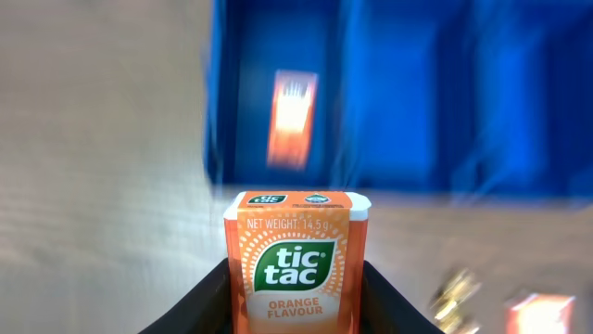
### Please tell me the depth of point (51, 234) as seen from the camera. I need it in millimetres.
around 254 millimetres

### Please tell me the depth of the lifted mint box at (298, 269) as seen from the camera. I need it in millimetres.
around 78 millimetres

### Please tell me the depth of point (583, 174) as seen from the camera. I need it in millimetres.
around 227 millimetres

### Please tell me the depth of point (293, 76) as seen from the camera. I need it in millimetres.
around 267 millimetres

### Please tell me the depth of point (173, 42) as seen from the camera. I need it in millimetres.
around 272 millimetres

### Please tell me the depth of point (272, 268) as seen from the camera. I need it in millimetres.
around 78 millimetres

